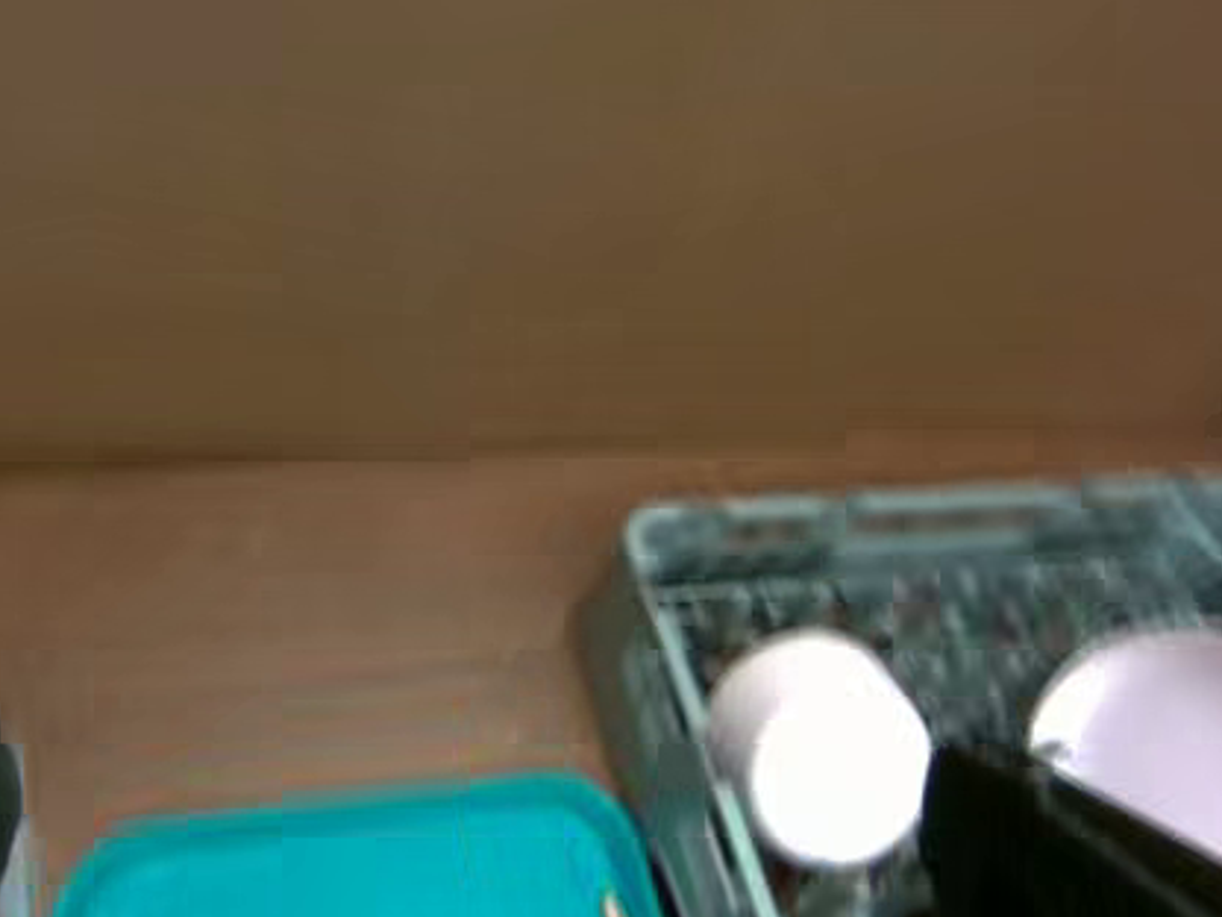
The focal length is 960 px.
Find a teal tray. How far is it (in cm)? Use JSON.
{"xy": [480, 865], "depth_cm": 51.2}
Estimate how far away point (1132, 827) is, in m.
0.071
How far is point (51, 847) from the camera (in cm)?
48.1
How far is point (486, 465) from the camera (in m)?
0.701
